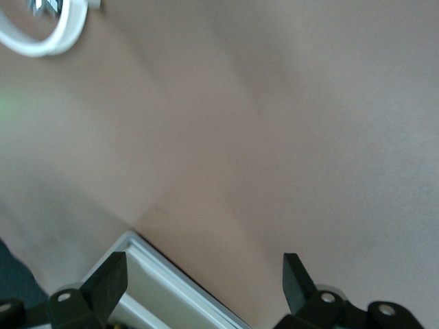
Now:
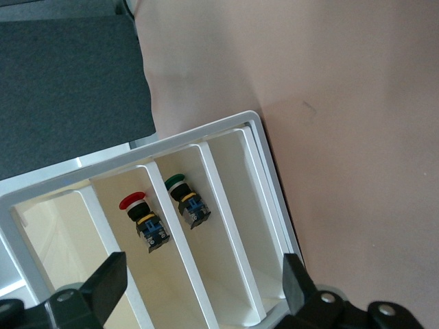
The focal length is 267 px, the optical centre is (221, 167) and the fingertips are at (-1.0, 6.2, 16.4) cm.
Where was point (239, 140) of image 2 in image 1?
[132, 260]
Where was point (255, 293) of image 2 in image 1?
out of view
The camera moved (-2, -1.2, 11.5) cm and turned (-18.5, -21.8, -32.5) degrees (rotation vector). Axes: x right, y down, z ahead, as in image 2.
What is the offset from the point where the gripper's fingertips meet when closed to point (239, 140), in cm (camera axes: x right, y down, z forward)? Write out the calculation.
In image 1: (132, 260)
Lens distortion: small, but the shift is too small to rely on once the turn is undone
Depth by eye ~ 36.4 cm
Right of the camera = (x - centre x) * depth / focal length = (239 - 221) * 36.4 / 267 = 2.5 cm
Down from the camera = (y - centre y) * depth / focal length = (140 - 167) * 36.4 / 267 = -3.7 cm
Offset = (right, down, depth) - fingertips = (2.5, -3.7, 36.4) - (-1.0, 6.2, 16.4) = (3.5, -9.9, 20.0) cm
Between the fingers? no
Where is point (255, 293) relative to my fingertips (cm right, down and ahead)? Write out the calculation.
In image 1: out of view, so can't triangulate
Depth by eye ~ 34.7 cm
Right of the camera ~ 4.4 cm
Down from the camera ~ 16.6 cm
Offset = (right, down, depth) - fingertips = (4.4, 16.6, 34.7) - (-1.0, 6.2, 16.4) = (5.4, 10.4, 18.3) cm
Between the fingers? no
